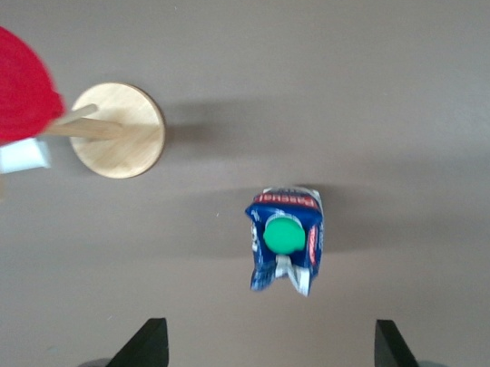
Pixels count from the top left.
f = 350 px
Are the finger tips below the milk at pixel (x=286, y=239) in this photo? Yes.
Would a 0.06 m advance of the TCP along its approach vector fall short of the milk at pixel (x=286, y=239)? Yes.
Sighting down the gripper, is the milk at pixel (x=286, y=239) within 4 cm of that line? Yes.
